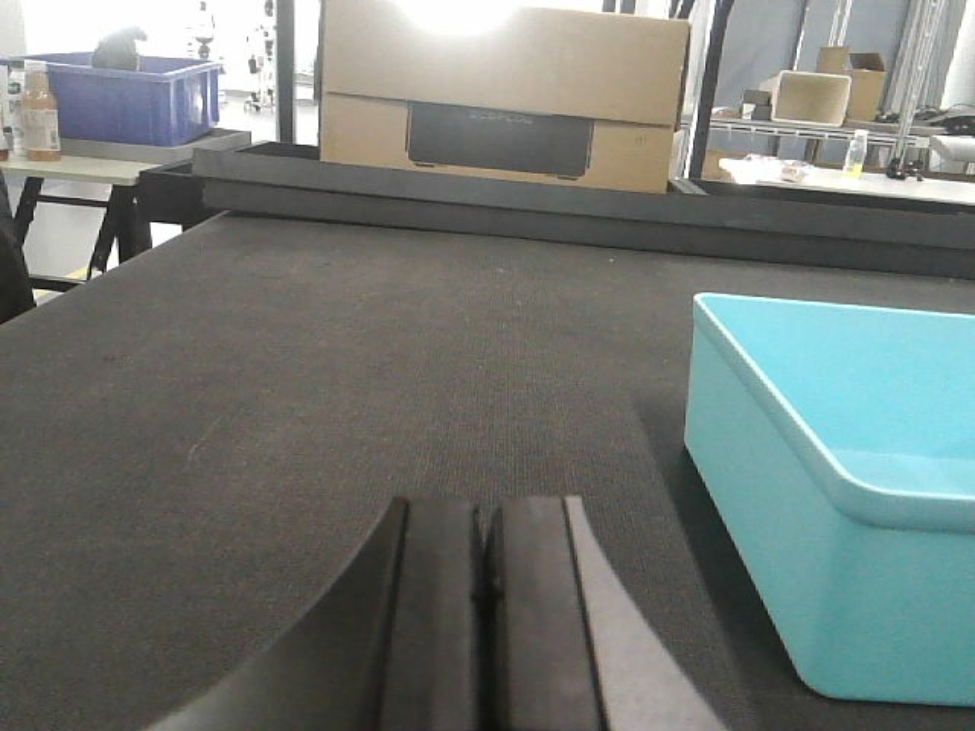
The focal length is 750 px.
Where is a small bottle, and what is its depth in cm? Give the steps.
Position in the image: (41, 137)
Edges: (36, 61), (44, 161)
Apparent span = √((44 - 36)² + (161 - 61)²) = 100 px
Real span ≈ 18.1 cm
Distance = focal length · real span / apparent span = 750 · 18.1 / 100 = 135.8 cm
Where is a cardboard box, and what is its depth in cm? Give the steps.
Position in the image: (543, 98)
Edges: (324, 75), (679, 107)
Apparent span = √((679 - 324)² + (107 - 75)²) = 356 px
Real span ≈ 45.4 cm
Distance = focal length · real span / apparent span = 750 · 45.4 / 356 = 95.6 cm
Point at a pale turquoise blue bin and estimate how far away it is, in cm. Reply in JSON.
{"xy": [888, 597], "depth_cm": 28.2}
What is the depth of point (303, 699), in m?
0.07
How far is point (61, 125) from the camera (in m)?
1.49
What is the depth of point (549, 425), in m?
0.51
